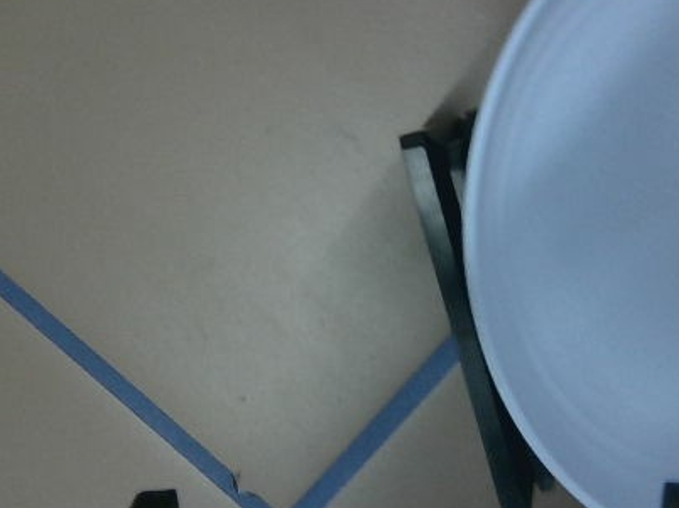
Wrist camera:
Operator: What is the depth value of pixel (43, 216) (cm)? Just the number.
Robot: 33.5
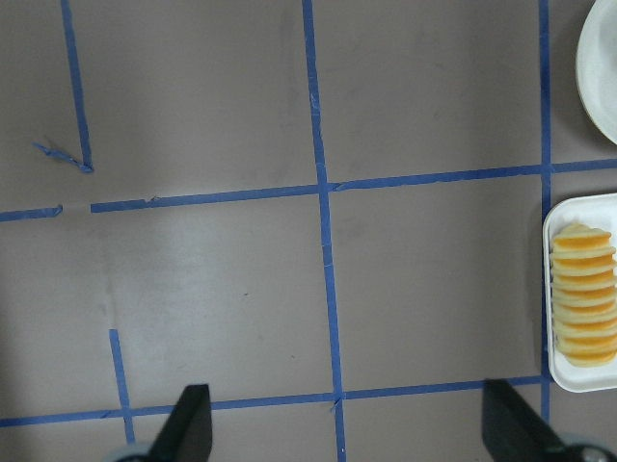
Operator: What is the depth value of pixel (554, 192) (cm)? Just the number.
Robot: 48.0
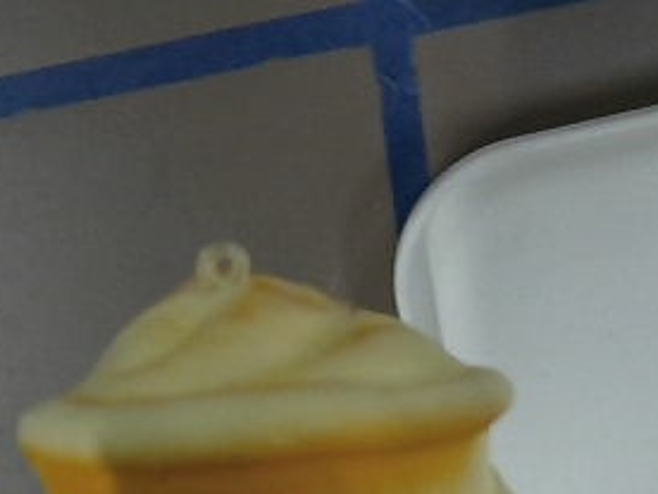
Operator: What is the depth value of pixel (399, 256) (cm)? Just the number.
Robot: 28.2
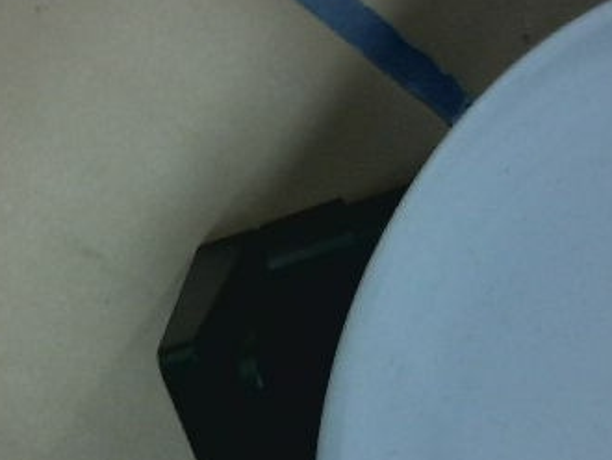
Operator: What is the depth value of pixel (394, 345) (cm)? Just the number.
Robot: 18.6
